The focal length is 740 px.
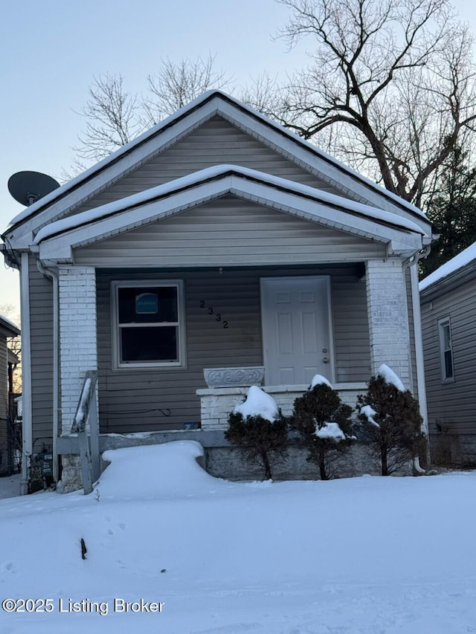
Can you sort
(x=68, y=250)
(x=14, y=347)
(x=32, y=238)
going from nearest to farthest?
(x=68, y=250), (x=32, y=238), (x=14, y=347)

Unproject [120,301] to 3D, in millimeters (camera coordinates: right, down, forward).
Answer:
(-1852, -247, 11758)

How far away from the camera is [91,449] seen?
868 centimetres

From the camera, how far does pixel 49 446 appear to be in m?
11.5

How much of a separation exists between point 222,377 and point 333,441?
187cm

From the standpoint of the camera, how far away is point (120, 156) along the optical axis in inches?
456

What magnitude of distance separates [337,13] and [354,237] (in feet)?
77.0

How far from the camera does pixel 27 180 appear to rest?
1280cm

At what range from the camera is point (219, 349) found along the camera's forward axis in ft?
39.3

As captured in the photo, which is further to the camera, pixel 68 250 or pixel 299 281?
pixel 299 281

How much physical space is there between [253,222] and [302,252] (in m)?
0.76

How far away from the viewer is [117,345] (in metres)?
11.7

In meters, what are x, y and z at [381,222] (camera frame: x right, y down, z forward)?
(1.86, -1.23, 9.67)

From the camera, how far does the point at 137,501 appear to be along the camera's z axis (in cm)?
698

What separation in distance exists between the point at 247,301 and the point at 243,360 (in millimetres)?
988

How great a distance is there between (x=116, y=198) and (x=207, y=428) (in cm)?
428

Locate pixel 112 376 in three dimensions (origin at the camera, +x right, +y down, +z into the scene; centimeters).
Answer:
(-197, 94, 1171)

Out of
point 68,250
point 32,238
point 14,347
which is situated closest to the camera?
point 68,250

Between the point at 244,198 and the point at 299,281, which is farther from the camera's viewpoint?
the point at 299,281

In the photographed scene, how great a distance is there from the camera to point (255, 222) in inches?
386

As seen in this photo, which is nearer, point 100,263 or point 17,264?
point 100,263

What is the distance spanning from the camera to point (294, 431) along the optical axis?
9031mm

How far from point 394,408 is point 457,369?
8859 millimetres
